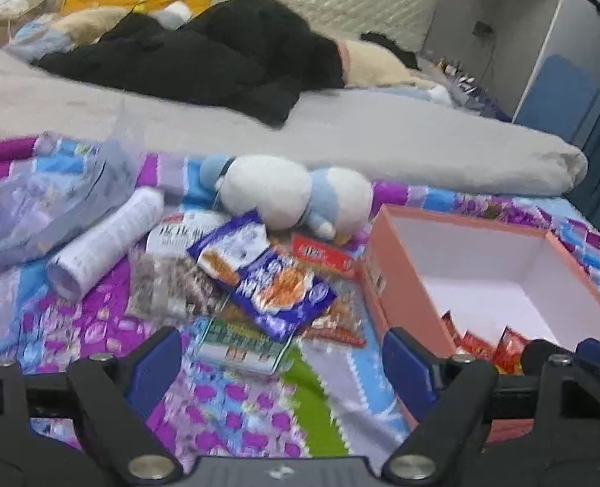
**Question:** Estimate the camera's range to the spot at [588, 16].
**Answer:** 1.711 meters

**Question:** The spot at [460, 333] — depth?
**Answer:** 0.605 meters

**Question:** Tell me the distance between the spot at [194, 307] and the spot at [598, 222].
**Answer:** 2.639 meters

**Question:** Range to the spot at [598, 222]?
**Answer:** 2.276 meters

